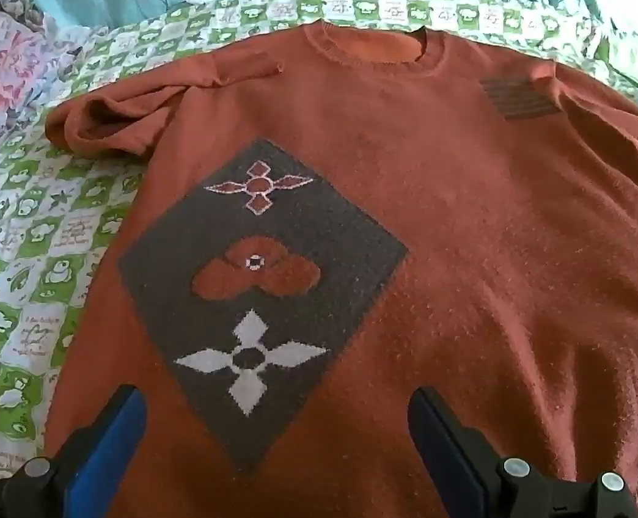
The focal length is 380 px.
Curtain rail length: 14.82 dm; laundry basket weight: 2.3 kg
The point at (349, 60) nearer to the lens than the orange sweater at pixel (467, 274)? no
What's the distance from my viewpoint to the point at (94, 154)? Tell me briefly. Estimated at 0.321 metres.
Tell me: the point at (178, 175) or the point at (95, 391), which is nearer the camera? Tell me briefly. The point at (95, 391), by the look of it.
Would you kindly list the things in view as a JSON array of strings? ["rust-orange sweater", "green and white patterned bedding", "pink floral fabric", "pale teal fabric", "two gripper fingers"]
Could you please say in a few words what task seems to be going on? Handling or folding a garment
Could you estimate how far the point at (396, 196) is from the camera? Tell me briefly. It's roughly 0.261 metres from the lens.
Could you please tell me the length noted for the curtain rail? 14.82 dm
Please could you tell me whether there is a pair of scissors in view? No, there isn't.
